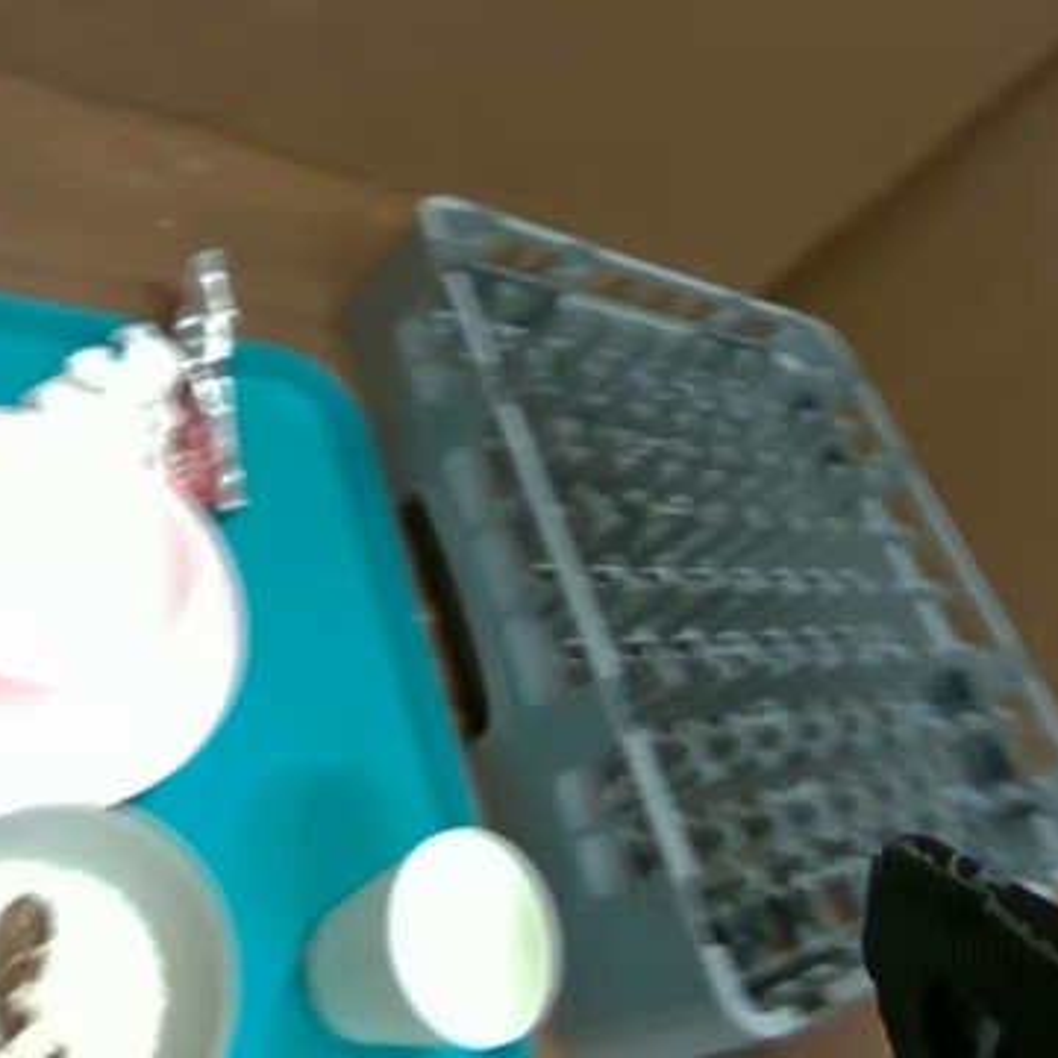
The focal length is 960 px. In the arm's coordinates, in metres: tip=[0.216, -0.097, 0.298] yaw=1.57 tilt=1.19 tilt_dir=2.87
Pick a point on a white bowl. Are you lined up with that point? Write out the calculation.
White bowl: at (95, 841)
Spot straight below the gripper: left of the image
Gap right in the image ≈ 0.046 m
Gap up in the image ≈ 0.091 m
Image right, in the arm's axes = (cos(yaw), sin(yaw)) = (cos(1.57), sin(1.57)) = (0.001, 1.000)
Image up, in the arm's axes = (-sin(yaw), cos(yaw)) = (-1.000, 0.001)
Move = gap right × image right + gap up × image up = 0.046 × (0.001, 1.000) + 0.091 × (-1.000, 0.001) = (-0.091, 0.046) m
New position = tip + move = (0.216, -0.097) + (-0.091, 0.046) = (0.125, -0.051) m
Distance to move = √((-0.091)² + 0.046²) = 0.102 m
Lined up (within 0.02 m)? 0.102 ≥ 0.02, so no
